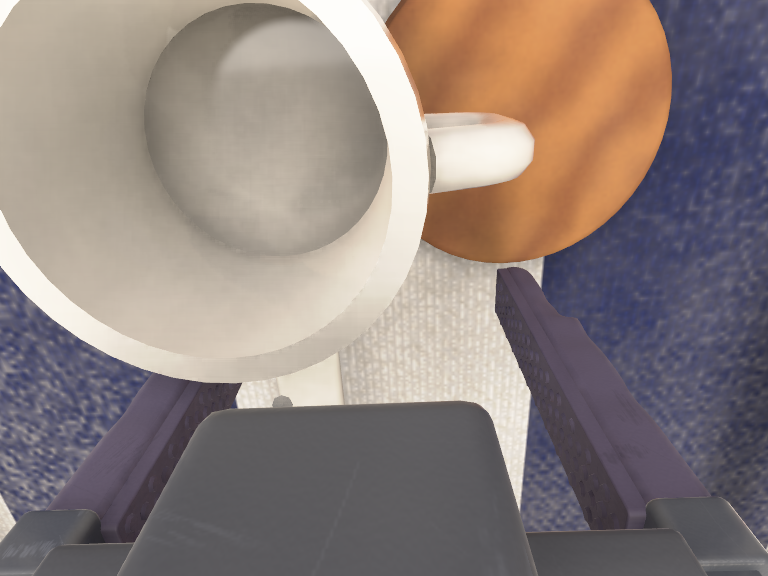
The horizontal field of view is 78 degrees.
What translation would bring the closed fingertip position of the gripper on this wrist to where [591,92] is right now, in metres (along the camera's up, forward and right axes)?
(0.068, -0.011, 0.071)

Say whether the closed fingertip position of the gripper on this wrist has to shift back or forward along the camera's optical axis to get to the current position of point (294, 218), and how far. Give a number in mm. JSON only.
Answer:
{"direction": "back", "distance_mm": 32}

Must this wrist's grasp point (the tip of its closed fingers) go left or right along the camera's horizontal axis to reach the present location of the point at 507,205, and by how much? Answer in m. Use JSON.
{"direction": "right", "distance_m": 0.047}

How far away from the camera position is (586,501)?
90mm

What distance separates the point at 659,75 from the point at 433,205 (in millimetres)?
85

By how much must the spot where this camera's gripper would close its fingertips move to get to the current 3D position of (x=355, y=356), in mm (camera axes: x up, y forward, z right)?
(-30, 52, -12)

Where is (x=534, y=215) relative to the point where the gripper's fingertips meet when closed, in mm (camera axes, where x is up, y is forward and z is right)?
(30, 7, 57)

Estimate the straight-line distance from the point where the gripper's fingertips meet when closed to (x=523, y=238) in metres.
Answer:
0.059

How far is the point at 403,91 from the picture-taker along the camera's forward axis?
7.3 cm

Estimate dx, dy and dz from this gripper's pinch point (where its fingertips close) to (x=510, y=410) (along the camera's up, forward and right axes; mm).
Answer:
(-58, 64, 64)

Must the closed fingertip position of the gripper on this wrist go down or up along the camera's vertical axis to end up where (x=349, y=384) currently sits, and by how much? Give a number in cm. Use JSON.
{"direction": "down", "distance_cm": 4.4}

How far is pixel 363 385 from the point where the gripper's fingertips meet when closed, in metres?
0.075

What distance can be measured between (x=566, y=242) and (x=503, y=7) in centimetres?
8.4

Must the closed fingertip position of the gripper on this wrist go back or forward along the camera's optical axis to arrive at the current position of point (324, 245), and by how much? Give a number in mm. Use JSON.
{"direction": "back", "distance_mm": 28}

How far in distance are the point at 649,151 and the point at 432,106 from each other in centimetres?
7.8

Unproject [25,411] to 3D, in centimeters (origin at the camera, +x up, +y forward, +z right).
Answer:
(-6.2, 23.6, -18.0)

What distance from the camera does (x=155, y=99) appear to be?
0.124 m

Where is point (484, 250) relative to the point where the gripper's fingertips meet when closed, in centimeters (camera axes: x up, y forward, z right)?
(1.7, 1.3, 4.0)

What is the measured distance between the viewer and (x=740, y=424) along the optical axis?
235 millimetres

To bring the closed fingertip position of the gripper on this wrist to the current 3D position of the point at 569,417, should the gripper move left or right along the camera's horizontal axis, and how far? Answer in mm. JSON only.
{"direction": "right", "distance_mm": 39}
